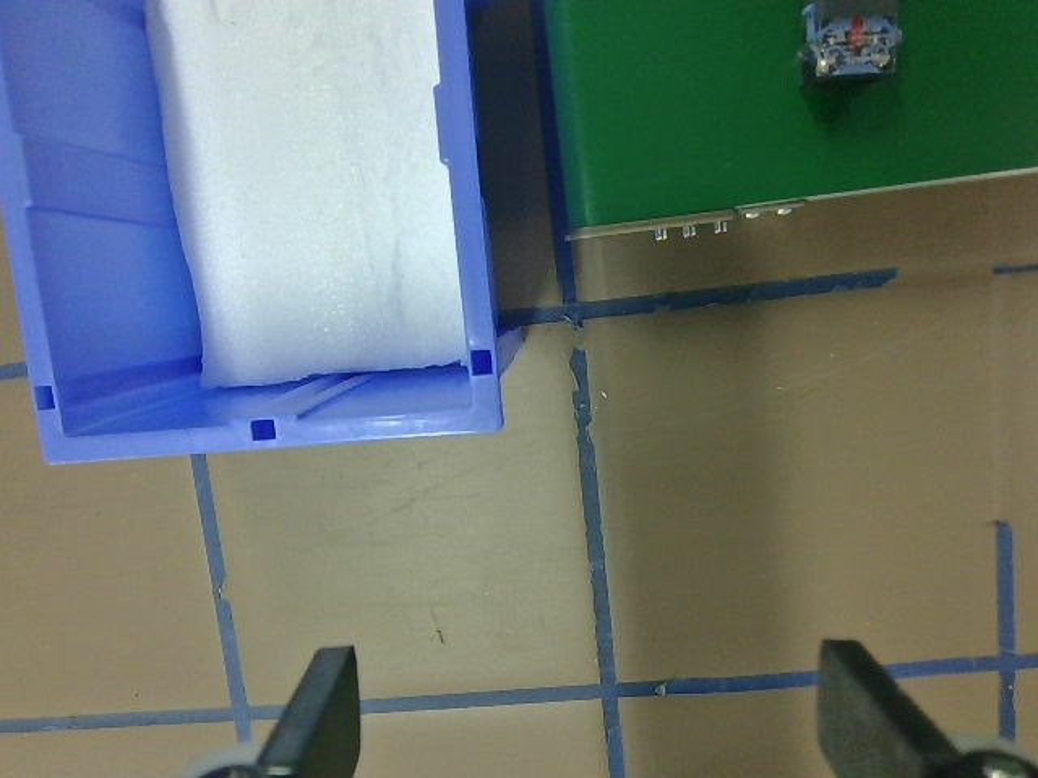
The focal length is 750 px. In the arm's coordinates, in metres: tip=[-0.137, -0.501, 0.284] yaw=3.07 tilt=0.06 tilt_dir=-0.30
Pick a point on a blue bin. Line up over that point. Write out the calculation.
Blue bin: at (102, 282)
Going straight down, the gripper lands at: (576, 438)
Gap right in the picture ~ -0.222 m
Gap up in the picture ~ 0.094 m
Picture right, in the arm's axes = (cos(yaw), sin(yaw)) = (cos(3.07), sin(3.07)) = (-0.997, 0.072)
Picture up, in the arm's axes = (-sin(yaw), cos(yaw)) = (-0.072, -0.997)
Move = gap right * picture right + gap up * picture up = -0.222 * (-0.997, 0.072) + 0.094 * (-0.072, -0.997) = (0.215, -0.110) m
Goal = tip + move = (-0.137, -0.501) + (0.215, -0.110) = (0.078, -0.611) m
Length of the move = sqrt(0.215**2 + (-0.110)**2) = 0.242 m
Lined up before moving (within 0.02 m)? 0.242 >= 0.02, so no
